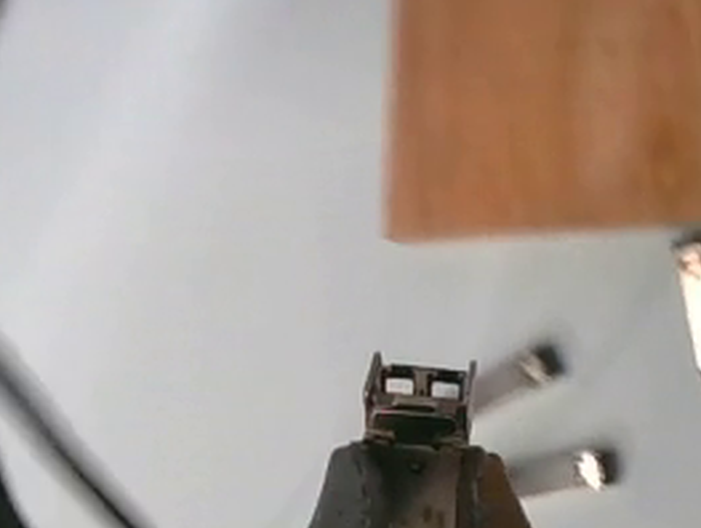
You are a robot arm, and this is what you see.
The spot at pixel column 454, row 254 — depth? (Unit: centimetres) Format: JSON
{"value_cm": 39.5}

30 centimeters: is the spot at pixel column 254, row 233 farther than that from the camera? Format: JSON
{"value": true}

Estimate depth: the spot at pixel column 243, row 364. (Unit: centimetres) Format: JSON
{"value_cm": 44.0}

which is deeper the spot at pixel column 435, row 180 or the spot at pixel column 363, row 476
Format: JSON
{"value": "spot at pixel column 435, row 180"}

